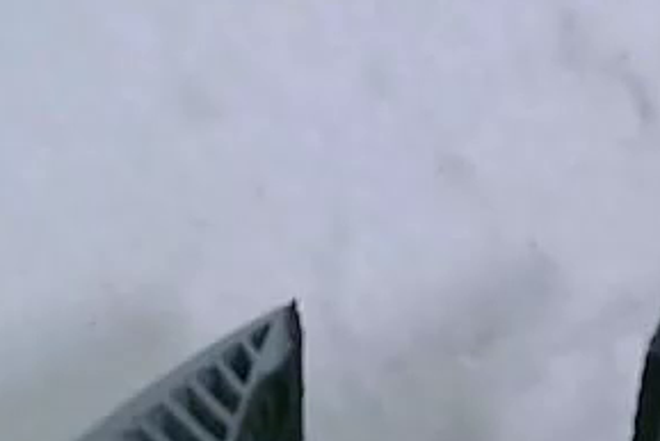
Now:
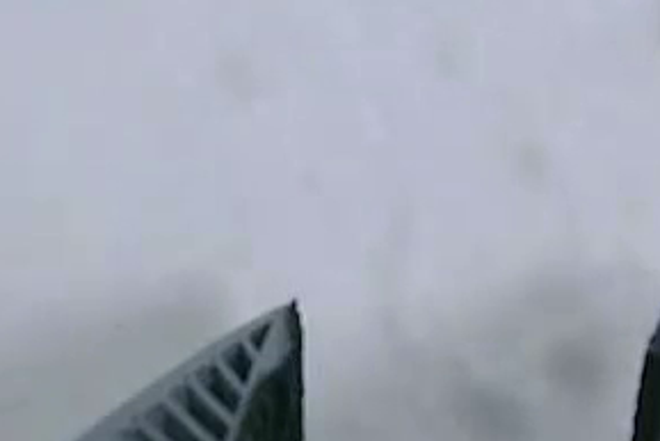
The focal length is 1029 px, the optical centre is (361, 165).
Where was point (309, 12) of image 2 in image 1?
[259, 51]
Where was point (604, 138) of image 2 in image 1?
[516, 148]
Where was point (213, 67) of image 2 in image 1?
[176, 101]
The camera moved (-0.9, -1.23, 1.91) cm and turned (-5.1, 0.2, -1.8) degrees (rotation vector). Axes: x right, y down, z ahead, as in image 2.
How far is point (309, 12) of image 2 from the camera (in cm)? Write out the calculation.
Same point in image 1: (259, 51)
Lens distortion: small
Corrected for the turn = (259, 51) rotated by (5.1, -0.2, 1.8) degrees = (259, -46)
Disparity in y = -46 − 12 = -58 px
Pixels from centre = -46 − 165 = -211 px
Depth = (focal length × move down − pixels from centre × move ahead) ÷ disparity = (1029 × (-1.23) − (-211) × 1.91) ÷ (-58) = (-1265.67 − (-403.01)) ÷ (-58) = -862.66 ÷ (-58) = 14.9 cm
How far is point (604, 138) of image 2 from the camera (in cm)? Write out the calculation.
Same point in image 1: (516, 148)
Lens distortion: small
Corrected for the turn = (516, 148) rotated by (5.1, -0.2, 1.8) degrees = (515, 61)
Disparity in x = 515 − 604 = -89 px
Pixels from centre = 515 − 361 = 154 px
Depth = (focal length × move right − pixels from centre × move ahead) ÷ disparity = (1029 × (-0.9) − 154 × 1.91) ÷ (-89) = (-926.1 − 294.14) ÷ (-89) = -1220.24 ÷ (-89) = 13.7 cm
